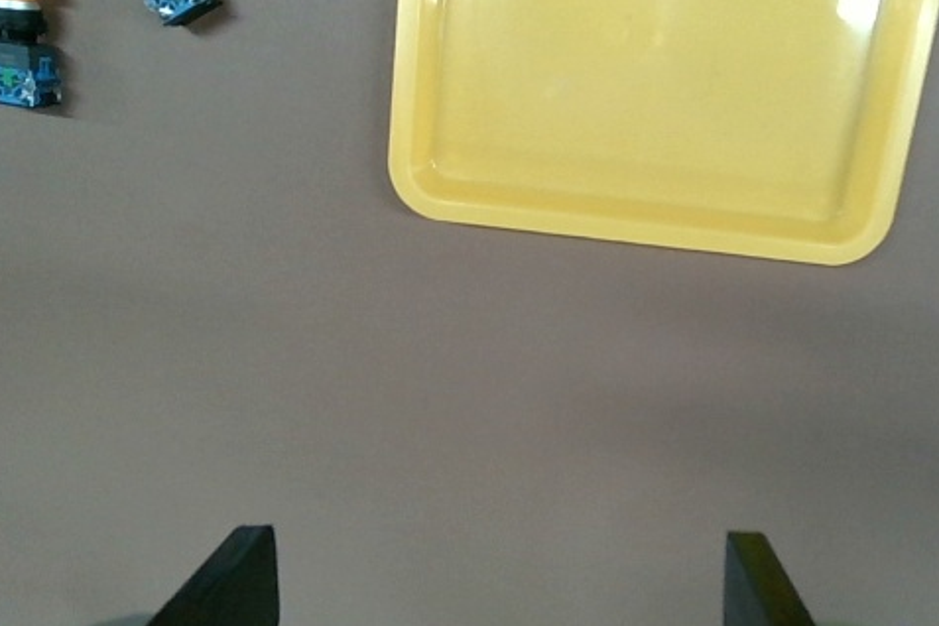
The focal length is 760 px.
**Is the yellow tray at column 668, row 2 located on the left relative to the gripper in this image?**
no

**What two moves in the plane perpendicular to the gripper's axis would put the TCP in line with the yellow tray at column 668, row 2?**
86 millimetres right, 194 millimetres up

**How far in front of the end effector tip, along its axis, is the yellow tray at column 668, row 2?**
356 millimetres

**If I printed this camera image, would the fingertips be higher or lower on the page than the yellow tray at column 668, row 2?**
lower

